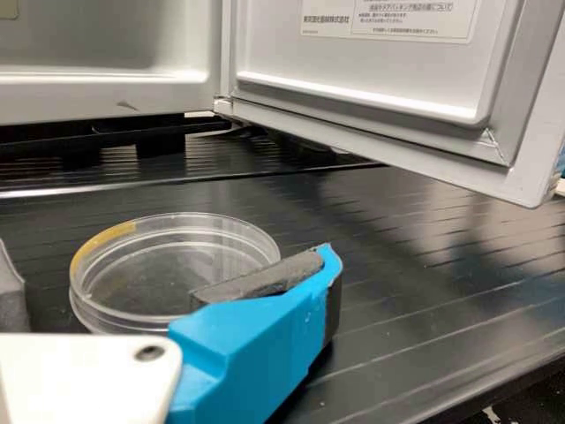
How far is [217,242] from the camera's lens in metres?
0.223

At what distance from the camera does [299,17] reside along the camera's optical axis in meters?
0.332

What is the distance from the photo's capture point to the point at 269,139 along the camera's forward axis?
50.8 cm

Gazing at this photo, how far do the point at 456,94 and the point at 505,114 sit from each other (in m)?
0.030

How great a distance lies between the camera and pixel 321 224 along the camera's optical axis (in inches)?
11.09

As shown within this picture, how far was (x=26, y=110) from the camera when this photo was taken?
30.4cm

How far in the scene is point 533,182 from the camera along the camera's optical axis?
22.4 centimetres

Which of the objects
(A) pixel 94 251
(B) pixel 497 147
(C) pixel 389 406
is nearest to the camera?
(C) pixel 389 406

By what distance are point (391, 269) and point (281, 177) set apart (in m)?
0.170

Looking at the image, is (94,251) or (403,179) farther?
(403,179)

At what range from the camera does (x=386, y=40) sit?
0.893 feet

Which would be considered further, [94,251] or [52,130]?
[52,130]

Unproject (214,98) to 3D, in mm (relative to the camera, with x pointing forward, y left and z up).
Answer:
(457, 75, 127)

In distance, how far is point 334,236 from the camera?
26.6cm

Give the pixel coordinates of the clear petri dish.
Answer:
[169,269]

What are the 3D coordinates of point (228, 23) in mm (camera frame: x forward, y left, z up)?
(406, 52, 189)

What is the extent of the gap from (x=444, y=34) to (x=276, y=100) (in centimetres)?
17.3

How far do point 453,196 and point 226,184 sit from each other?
20.1 centimetres
